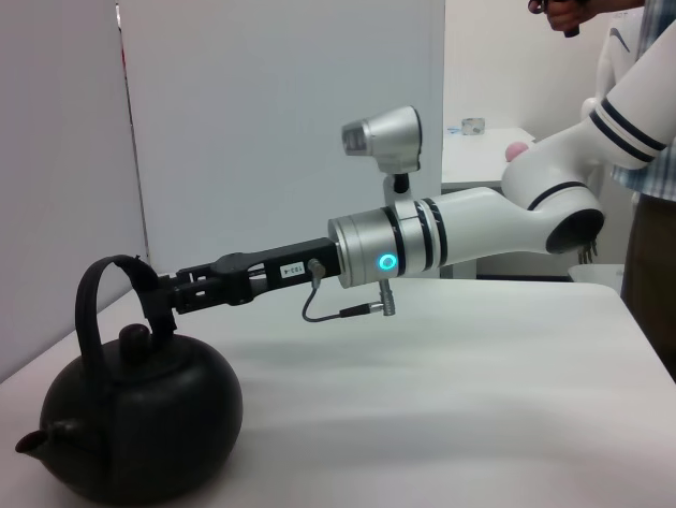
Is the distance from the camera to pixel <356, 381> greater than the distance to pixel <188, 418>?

yes

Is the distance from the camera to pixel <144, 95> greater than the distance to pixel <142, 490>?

yes

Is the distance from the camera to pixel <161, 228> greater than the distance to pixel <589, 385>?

yes

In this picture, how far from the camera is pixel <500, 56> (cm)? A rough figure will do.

263

